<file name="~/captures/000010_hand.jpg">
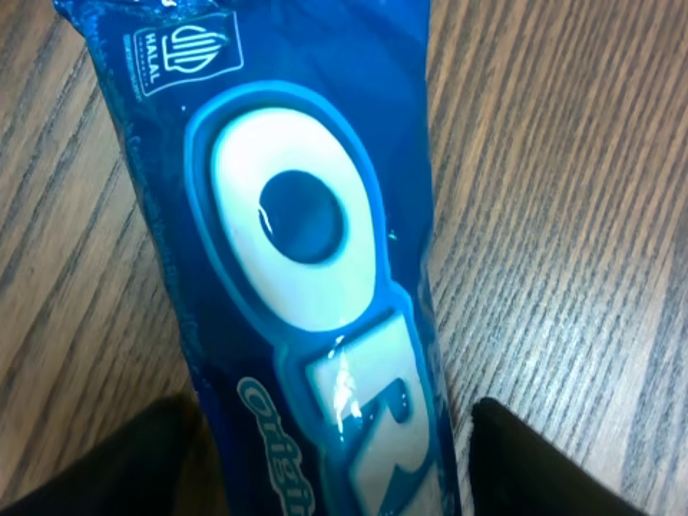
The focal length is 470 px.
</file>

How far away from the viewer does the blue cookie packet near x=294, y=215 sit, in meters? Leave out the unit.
0.058

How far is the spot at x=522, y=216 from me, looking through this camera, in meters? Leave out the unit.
0.105

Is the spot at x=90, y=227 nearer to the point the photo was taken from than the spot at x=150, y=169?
no

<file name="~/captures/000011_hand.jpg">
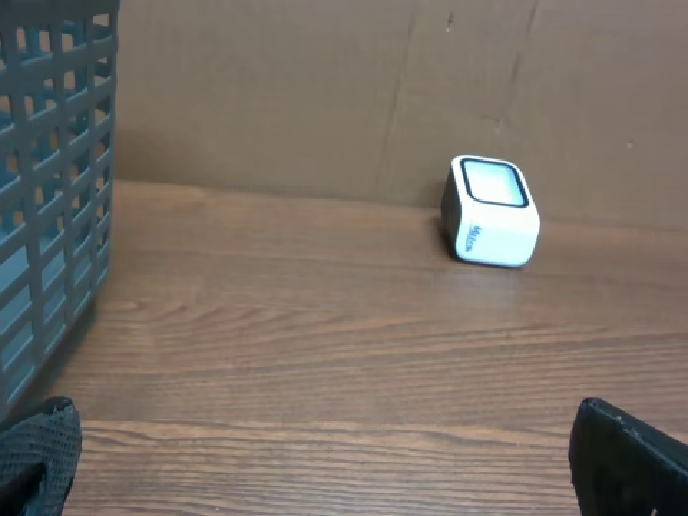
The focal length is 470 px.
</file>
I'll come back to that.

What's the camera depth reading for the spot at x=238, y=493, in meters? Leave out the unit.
0.255

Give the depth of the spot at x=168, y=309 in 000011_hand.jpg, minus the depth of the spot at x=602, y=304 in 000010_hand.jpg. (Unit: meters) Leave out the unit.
0.272

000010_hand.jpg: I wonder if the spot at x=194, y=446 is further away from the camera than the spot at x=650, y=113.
no

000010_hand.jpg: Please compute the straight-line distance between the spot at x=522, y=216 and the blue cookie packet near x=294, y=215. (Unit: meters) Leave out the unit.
0.065

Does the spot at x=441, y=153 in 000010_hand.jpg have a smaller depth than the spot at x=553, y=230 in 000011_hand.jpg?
yes

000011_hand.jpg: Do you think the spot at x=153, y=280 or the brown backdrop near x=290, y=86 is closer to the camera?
spot at x=153, y=280

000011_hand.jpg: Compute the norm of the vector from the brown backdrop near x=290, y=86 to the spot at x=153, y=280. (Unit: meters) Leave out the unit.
0.295

